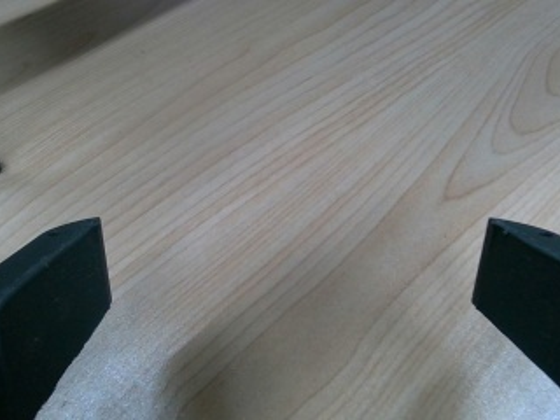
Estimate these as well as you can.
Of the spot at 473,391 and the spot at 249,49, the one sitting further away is the spot at 249,49.
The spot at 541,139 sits 223 mm from the camera.
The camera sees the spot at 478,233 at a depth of 190 mm.
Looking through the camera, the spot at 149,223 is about 198 mm away.
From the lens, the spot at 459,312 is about 167 mm away.
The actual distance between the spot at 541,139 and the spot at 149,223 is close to 222 mm.
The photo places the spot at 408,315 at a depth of 166 mm.
